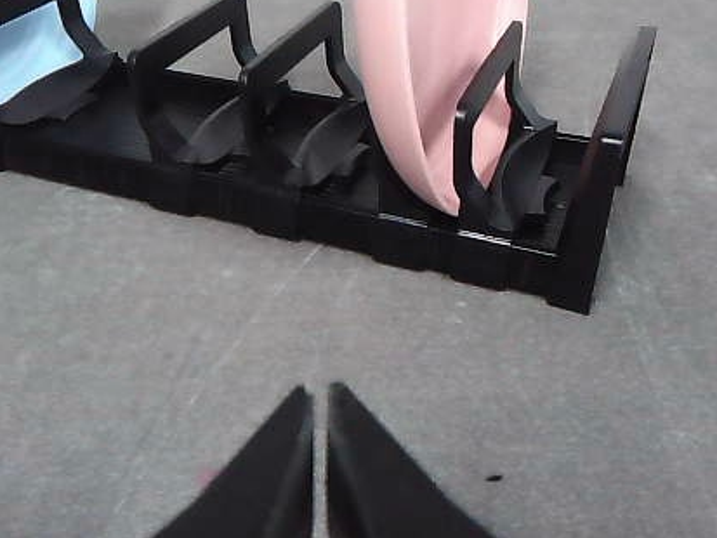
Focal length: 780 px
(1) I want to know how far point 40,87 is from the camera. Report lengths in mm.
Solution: approx. 444 millimetres
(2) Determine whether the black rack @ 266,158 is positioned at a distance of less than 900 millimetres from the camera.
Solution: yes
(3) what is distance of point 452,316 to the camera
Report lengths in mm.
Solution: approx. 322 millimetres
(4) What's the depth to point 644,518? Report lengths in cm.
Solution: approx. 24.8 centimetres
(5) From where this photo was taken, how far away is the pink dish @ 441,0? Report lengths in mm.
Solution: approx. 371 millimetres
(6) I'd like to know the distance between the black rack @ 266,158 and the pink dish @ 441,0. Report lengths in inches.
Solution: approx. 4.5 inches
